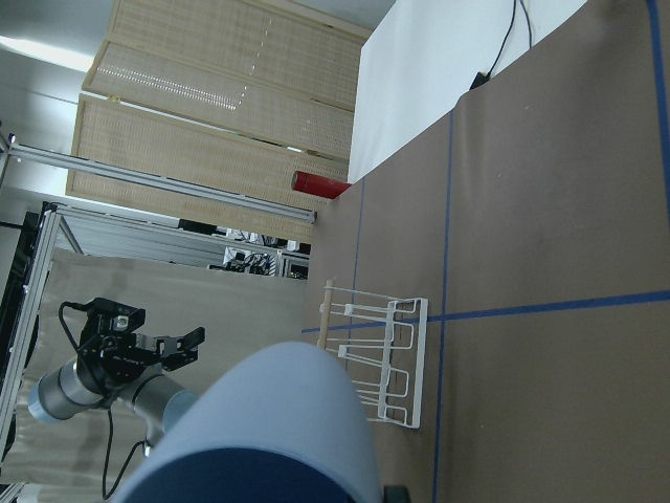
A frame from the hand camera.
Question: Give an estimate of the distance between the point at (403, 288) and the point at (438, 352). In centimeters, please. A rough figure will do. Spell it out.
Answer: nineteen centimetres

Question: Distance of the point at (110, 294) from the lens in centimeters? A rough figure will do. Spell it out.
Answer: one hundred ninety centimetres

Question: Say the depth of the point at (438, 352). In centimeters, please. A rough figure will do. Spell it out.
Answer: eighty-two centimetres

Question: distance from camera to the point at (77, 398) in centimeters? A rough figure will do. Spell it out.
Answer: seventy-two centimetres

